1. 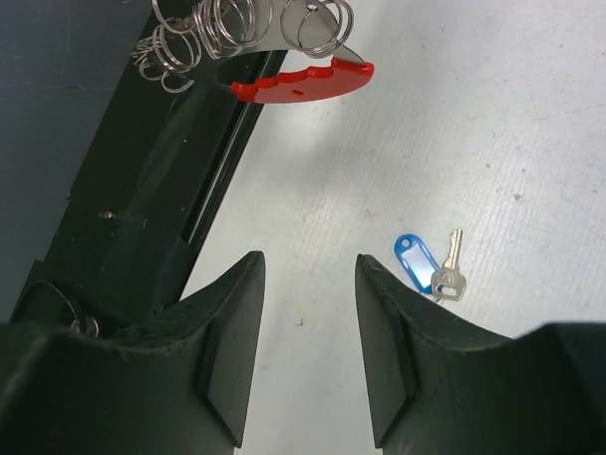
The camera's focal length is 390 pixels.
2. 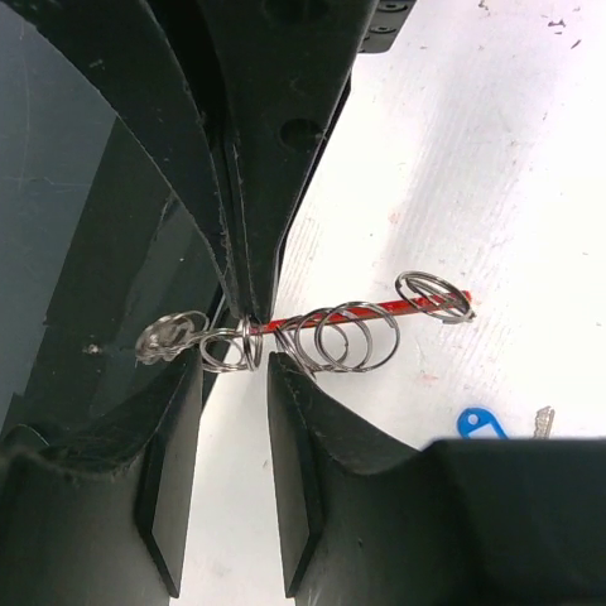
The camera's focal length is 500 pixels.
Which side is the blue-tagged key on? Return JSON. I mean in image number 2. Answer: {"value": "right"}
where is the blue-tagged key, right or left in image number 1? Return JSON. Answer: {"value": "right"}
